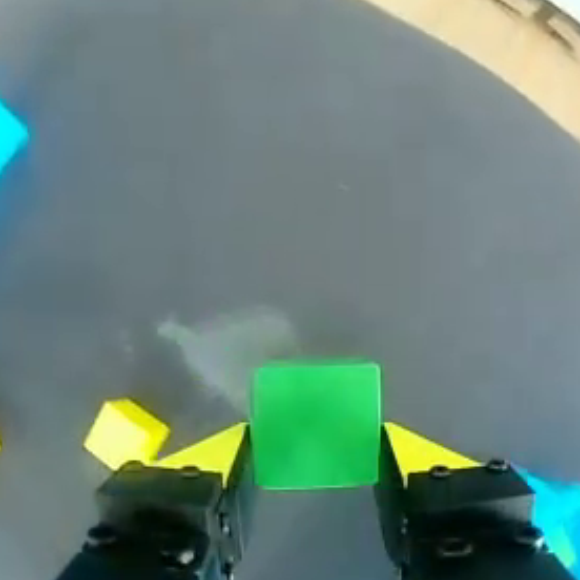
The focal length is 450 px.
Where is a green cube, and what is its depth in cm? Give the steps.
Position in the image: (316, 412)
Endpoints: (249, 426), (381, 426)
Size in pixels = 381 − 249 = 132 px
True size ≈ 2.9 cm
Distance from the camera = focal length × true size ÷ size in pixels = 450 × 2.9 ÷ 132 = 9.9 cm
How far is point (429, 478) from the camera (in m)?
0.082
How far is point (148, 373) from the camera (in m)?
0.233
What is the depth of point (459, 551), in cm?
6.5
